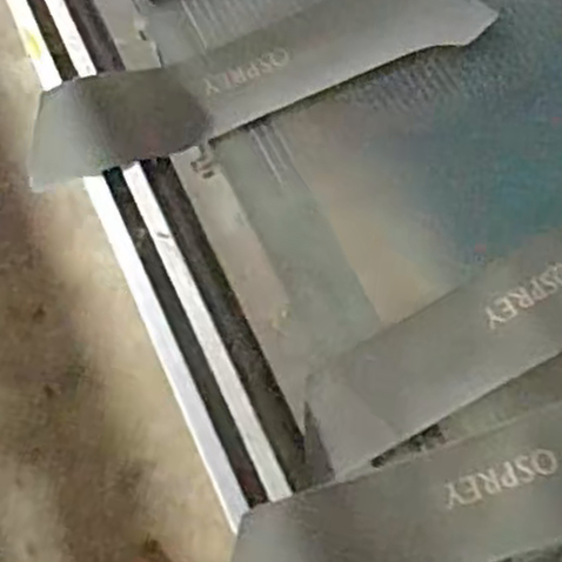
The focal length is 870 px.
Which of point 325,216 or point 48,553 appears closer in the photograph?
point 325,216

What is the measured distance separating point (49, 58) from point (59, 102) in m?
0.067

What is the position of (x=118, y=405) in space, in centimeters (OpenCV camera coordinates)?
(-26.5, 20.0, 144.5)

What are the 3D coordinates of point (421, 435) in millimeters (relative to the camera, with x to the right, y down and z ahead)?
(110, 120, 697)

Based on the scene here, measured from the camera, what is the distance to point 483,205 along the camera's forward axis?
2.483ft

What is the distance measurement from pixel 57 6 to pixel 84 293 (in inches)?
28.67

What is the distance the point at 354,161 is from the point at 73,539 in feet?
2.794

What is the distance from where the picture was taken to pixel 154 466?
56.79 inches

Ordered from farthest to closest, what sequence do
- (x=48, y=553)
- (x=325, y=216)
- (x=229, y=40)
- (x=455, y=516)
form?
(x=48, y=553), (x=229, y=40), (x=325, y=216), (x=455, y=516)

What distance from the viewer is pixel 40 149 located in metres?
0.776

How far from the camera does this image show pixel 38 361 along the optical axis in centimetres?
148.9

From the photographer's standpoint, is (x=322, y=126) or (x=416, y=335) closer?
(x=416, y=335)

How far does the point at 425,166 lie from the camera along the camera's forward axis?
30.86 inches

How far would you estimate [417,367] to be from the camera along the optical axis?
0.714m

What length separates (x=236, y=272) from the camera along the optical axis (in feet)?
2.421

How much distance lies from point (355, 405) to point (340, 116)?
278 mm

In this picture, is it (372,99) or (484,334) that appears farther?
(372,99)

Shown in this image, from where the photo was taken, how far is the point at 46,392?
4.823ft

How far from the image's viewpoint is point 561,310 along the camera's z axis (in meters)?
0.721

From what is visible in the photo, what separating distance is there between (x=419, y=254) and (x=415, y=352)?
86 mm

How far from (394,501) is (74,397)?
2.866 feet

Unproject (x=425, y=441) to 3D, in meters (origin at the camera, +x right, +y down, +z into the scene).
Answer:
(0.113, 0.124, 0.695)

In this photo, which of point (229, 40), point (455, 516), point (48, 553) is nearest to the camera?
point (455, 516)
